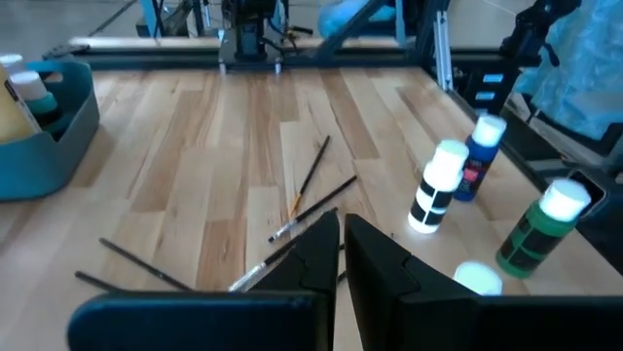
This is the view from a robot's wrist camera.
Between the point at (x=565, y=161) and the brushes seen at (x=306, y=183), the one more in the foreground is the brushes seen at (x=306, y=183).
Weighing the point at (x=464, y=179) against the point at (x=592, y=78) for camera distance, the nearer is the point at (x=464, y=179).
Of the point at (x=70, y=306) and the point at (x=424, y=233), the one with the larger depth is the point at (x=424, y=233).
The camera depth at the point at (x=537, y=111) is 2.087 m.
From where the picture was taken, the point at (x=449, y=153) is about 0.274 m away.
The direct distance between the brushes seen at (x=306, y=183) and the point at (x=424, y=233) works out to 0.144 m.
